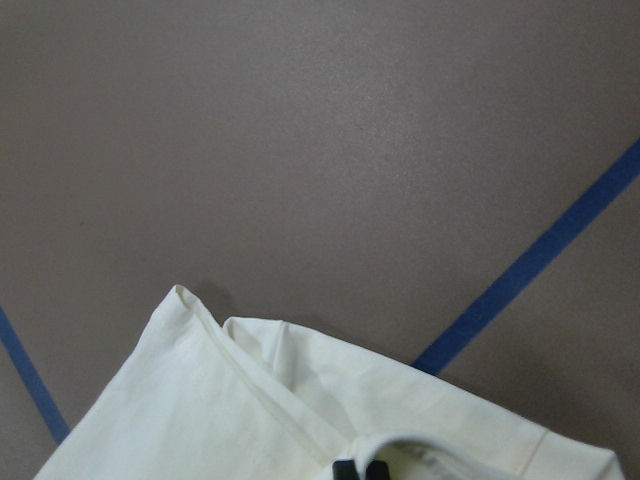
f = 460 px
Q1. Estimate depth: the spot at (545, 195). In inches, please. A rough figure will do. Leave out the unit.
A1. 8

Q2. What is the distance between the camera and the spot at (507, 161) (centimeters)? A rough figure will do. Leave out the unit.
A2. 20

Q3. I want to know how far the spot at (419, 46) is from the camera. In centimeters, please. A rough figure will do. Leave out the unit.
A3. 23

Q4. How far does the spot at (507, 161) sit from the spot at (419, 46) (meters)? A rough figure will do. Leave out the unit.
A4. 0.07

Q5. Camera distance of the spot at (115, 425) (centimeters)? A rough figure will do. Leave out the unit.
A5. 23

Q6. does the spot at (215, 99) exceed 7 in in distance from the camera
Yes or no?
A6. yes

